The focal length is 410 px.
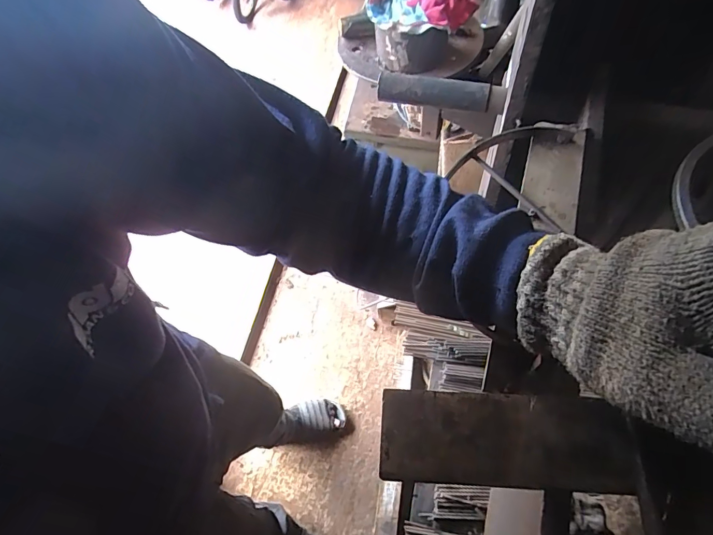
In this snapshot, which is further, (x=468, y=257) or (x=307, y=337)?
(x=307, y=337)

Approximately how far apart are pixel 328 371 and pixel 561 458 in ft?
3.627

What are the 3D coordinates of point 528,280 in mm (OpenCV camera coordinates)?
(91, 7, 211)

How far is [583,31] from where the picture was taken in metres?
0.528

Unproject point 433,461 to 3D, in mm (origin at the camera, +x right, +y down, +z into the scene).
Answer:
(44, 110, 230)

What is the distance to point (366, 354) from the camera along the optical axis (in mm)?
1301

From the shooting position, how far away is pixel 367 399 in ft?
4.031

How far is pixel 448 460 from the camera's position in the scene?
0.752 ft

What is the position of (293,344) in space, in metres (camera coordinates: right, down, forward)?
(-0.203, 0.250, 1.351)

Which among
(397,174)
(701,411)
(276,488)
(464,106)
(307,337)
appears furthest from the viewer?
(307,337)

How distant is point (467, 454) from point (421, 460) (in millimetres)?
26

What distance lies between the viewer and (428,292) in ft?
0.857

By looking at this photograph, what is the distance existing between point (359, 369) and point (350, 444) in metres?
0.217

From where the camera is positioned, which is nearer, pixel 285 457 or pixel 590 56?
pixel 590 56

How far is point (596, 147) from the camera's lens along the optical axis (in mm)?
533

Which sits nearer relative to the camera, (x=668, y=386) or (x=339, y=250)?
(x=668, y=386)

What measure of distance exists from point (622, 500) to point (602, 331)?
3.773 feet

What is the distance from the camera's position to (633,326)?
162 millimetres

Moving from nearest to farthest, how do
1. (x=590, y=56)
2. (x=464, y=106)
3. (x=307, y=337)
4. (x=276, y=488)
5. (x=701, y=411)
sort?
(x=701, y=411)
(x=464, y=106)
(x=590, y=56)
(x=276, y=488)
(x=307, y=337)

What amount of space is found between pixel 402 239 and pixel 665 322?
150mm

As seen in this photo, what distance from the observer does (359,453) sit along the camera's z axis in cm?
115.1

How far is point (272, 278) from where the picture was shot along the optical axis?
4.767 feet

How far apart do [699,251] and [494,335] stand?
0.504 ft
